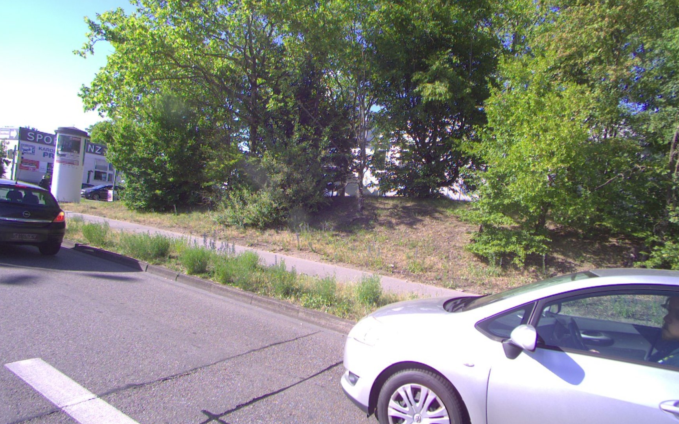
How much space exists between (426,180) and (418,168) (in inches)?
65.8

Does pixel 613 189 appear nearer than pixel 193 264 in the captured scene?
No

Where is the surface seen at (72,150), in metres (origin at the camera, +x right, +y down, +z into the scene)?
(-14.52, -3.23, 21.42)

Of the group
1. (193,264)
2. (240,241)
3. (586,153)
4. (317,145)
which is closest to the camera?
(193,264)

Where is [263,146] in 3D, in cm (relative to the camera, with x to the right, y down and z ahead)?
(-319, -264, 1641)

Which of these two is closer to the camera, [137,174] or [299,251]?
[299,251]

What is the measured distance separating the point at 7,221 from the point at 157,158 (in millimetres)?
9656

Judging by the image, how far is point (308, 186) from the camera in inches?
534

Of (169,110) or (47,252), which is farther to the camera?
(169,110)

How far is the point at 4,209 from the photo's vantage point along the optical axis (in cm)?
720

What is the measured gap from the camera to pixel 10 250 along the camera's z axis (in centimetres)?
854

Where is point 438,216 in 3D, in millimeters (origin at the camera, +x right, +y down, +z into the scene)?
(3446, 166, 13403)

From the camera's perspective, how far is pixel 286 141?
629 inches

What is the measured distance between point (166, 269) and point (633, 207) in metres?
10.5

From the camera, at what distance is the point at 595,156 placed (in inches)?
421

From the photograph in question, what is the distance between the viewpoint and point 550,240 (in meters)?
9.48

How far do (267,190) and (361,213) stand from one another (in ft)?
11.6

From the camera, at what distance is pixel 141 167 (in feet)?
57.0

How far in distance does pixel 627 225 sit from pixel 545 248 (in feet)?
5.77

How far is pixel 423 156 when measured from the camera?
1640cm

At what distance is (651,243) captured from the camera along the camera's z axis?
8.42 metres

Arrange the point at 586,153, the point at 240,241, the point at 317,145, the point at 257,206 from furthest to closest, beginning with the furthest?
the point at 317,145 > the point at 257,206 > the point at 240,241 > the point at 586,153

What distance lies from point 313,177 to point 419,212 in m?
4.32
